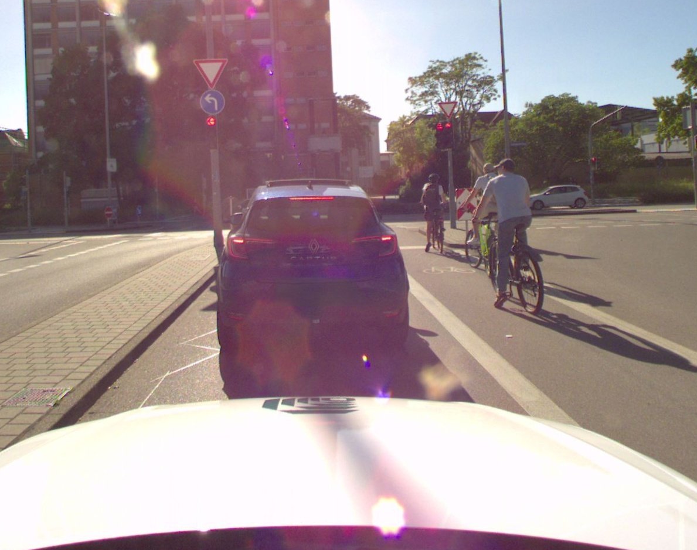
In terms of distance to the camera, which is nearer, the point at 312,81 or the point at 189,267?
the point at 189,267

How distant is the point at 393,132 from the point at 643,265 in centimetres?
6901

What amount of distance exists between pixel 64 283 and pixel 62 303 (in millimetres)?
1955

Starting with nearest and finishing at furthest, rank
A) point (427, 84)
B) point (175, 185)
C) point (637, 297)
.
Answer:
point (637, 297) < point (175, 185) < point (427, 84)

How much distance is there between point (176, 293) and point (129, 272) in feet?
11.0

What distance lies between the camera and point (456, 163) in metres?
38.7

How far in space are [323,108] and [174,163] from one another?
109ft

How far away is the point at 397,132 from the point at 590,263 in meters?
69.6

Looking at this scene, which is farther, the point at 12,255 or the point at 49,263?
the point at 12,255

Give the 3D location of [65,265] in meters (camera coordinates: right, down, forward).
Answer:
(-6.37, -0.22, 12.35)

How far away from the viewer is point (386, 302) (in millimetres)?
5033

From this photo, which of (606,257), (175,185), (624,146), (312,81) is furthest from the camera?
(312,81)

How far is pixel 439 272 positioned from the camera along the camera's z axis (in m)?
9.91

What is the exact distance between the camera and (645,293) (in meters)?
8.05

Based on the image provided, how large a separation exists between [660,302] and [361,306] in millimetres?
4427

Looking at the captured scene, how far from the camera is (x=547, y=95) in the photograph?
45.9 metres

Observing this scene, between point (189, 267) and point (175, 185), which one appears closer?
point (189, 267)

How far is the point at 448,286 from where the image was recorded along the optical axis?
862 cm

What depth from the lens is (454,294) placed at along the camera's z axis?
317 inches

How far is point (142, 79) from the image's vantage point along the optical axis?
153 feet

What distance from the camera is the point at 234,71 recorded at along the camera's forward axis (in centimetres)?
5227

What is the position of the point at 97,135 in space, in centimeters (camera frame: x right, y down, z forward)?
(-2215, -1193, 4683)

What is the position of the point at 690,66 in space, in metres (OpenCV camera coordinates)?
(27.42, -16.77, 46.34)
